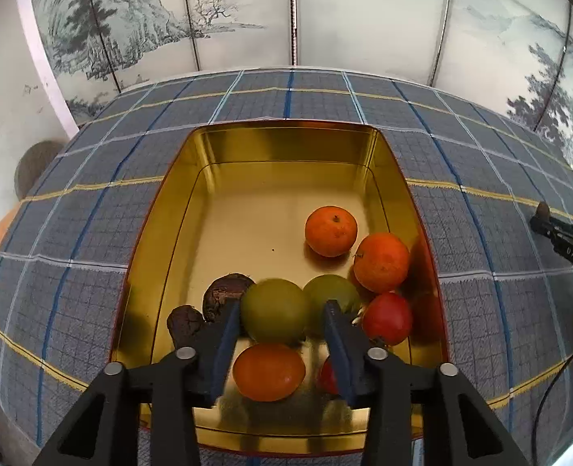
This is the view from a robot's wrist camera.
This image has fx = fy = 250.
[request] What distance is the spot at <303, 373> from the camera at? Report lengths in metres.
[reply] 0.120
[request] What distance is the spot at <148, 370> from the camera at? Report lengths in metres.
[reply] 0.065
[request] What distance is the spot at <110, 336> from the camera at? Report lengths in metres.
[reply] 0.144
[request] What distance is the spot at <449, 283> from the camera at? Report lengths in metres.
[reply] 0.167
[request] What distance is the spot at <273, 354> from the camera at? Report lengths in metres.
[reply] 0.118
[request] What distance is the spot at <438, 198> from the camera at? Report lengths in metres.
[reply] 0.220
